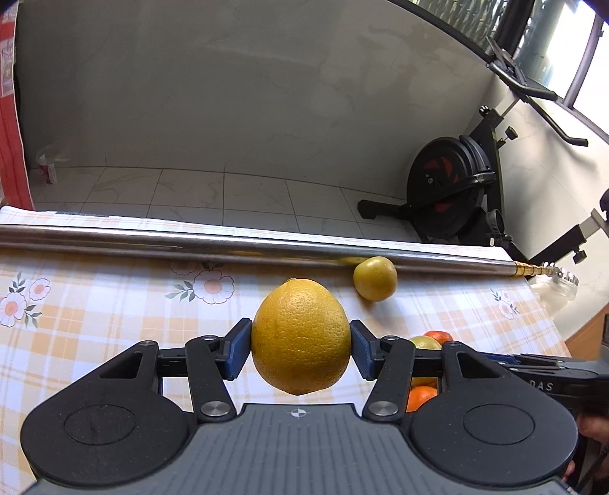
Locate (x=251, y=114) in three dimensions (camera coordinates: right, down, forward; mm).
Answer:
(-202, -603, 1085)

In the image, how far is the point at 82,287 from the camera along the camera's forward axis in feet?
0.676

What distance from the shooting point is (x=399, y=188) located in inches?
59.24

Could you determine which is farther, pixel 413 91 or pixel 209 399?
pixel 413 91

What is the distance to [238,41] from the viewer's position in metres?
0.837

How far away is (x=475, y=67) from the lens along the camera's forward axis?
987 mm

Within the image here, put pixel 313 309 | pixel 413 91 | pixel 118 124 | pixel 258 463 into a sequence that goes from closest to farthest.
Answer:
pixel 258 463, pixel 313 309, pixel 118 124, pixel 413 91

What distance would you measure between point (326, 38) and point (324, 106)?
0.314 m

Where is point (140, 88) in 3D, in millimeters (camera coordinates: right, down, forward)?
(-645, -686, 871)

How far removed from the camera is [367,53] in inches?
37.19

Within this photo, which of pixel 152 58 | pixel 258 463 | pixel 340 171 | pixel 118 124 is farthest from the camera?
pixel 340 171

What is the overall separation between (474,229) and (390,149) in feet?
1.927

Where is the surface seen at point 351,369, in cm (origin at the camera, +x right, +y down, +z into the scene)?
(4.6, 9.9, 23.6)

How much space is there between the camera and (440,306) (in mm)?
325

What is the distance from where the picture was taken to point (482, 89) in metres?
1.079

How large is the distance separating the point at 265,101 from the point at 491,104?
1.152 metres

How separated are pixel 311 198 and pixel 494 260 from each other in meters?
0.988

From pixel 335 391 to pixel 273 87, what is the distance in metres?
1.140

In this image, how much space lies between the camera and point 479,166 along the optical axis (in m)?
0.924

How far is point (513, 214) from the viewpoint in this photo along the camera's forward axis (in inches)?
40.15

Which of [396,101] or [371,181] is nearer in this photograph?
[396,101]

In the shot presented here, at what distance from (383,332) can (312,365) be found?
7.12 inches

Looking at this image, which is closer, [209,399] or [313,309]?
[209,399]
